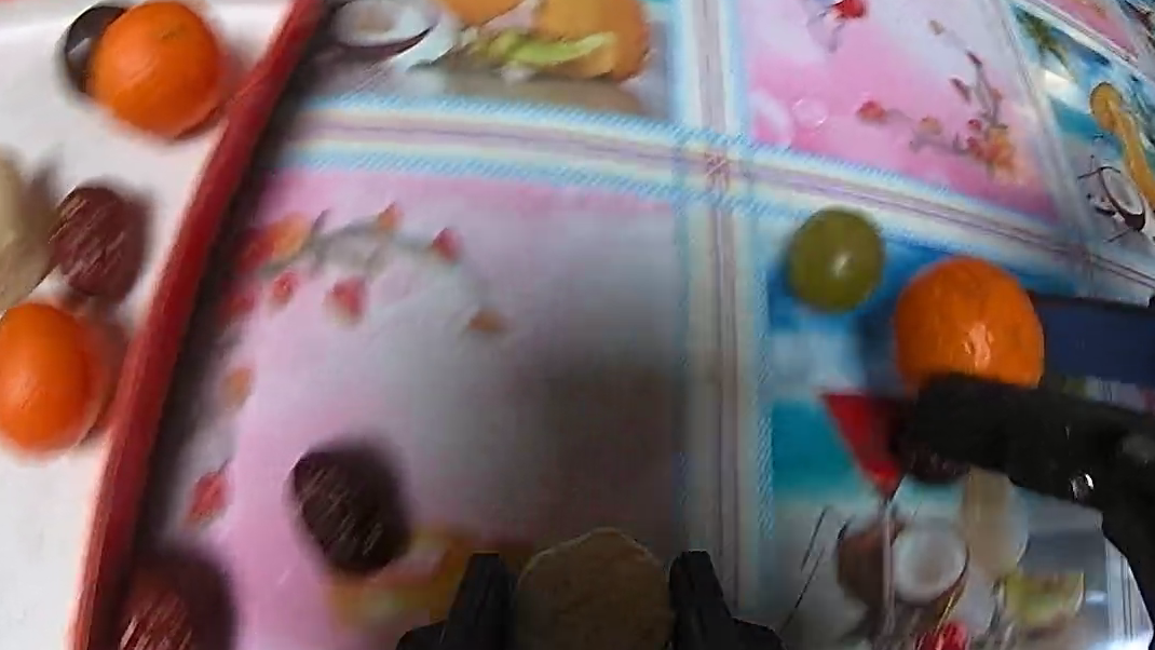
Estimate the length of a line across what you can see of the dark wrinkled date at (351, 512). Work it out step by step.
Physical size: about 2.5 cm
Edges: (333, 447), (369, 573)
Size in the image = sqrt((369 - 333)^2 + (573 - 447)^2) = 131 px
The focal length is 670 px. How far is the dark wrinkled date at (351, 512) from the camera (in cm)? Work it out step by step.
Distance = focal length * physical size / size in the image = 670 * 2.5 / 131 = 12.8 cm
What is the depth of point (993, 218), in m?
0.181
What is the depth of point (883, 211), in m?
0.172
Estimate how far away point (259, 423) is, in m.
0.131
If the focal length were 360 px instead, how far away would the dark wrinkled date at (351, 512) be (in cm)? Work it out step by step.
Distance = focal length * physical size / size in the image = 360 * 2.5 / 131 = 6.9 cm
